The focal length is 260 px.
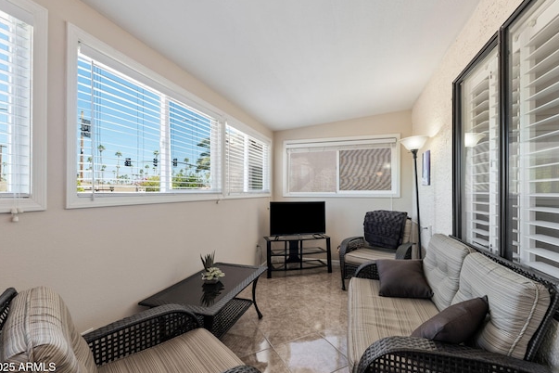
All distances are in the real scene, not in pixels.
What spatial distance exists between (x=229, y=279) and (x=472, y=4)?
2.87 m

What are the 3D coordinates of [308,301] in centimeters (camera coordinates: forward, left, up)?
(303, -34, -134)

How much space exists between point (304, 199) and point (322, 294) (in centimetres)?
186

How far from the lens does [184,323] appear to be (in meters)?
1.61

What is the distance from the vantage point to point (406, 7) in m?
1.79

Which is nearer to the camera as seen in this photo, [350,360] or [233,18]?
[350,360]

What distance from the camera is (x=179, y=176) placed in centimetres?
253

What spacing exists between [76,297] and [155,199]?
0.82m

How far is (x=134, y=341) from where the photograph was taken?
1432 millimetres

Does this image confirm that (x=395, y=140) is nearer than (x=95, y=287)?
No

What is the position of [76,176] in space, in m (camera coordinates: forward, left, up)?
(1.58, 1.21, 0.06)

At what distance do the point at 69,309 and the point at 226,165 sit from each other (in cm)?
209

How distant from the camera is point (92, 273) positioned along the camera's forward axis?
1.65m

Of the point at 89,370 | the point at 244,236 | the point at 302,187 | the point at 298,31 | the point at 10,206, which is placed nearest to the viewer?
the point at 89,370

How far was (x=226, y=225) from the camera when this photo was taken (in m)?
3.22

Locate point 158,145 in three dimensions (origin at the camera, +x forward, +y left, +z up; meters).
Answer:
(2.29, 1.05, 0.36)

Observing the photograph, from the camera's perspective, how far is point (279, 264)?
4393 millimetres

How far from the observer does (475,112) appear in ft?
6.91

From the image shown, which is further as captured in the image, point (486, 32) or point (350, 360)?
point (486, 32)

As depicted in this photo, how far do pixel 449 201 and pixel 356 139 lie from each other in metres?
2.19

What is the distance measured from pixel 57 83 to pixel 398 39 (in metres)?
2.43

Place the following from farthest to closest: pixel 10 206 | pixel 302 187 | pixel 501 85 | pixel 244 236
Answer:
pixel 302 187
pixel 244 236
pixel 501 85
pixel 10 206

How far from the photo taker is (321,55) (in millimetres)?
2324
